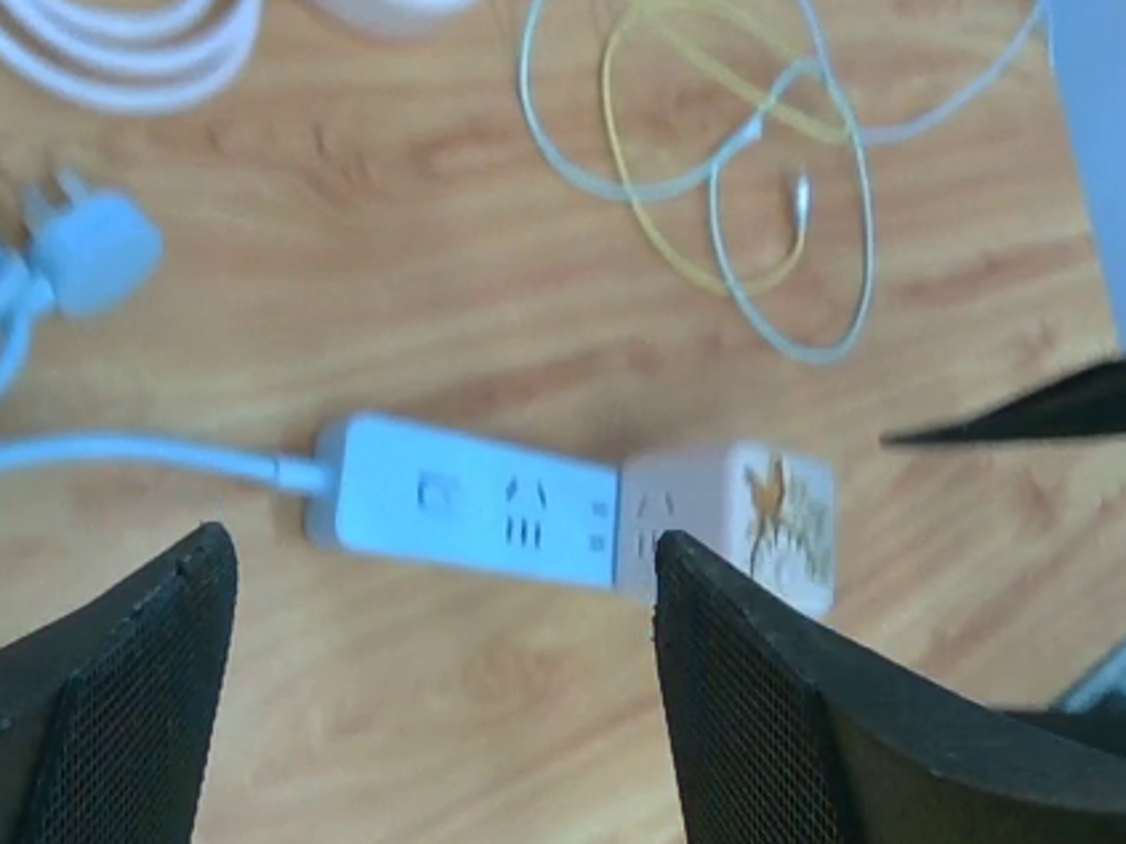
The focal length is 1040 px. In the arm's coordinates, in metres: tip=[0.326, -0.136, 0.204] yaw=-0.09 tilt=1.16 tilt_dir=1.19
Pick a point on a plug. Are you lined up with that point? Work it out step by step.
Plug: pixel (97, 246)
Spot straight below the gripper: (91, 599)
Error right in the image ≈ -0.015 m
Error up in the image ≈ 0.094 m
Image right, in the arm's axes = (cos(yaw), sin(yaw)) = (cos(-0.09), sin(-0.09)) = (0.996, -0.090)
Image up, in the arm's axes = (-sin(yaw), cos(yaw)) = (0.090, 0.996)
Move = error right · image right + error up · image up = -0.015 · (0.996, -0.090) + 0.094 · (0.090, 0.996) = (-0.006, 0.095) m
New position = tip + move = (0.326, -0.136) + (-0.006, 0.095) = (0.320, -0.041) m
Length of the move = √((-0.006)² + 0.095²) = 0.095 m
Lined up (within 0.02 m)? 0.095 ≥ 0.02, so no
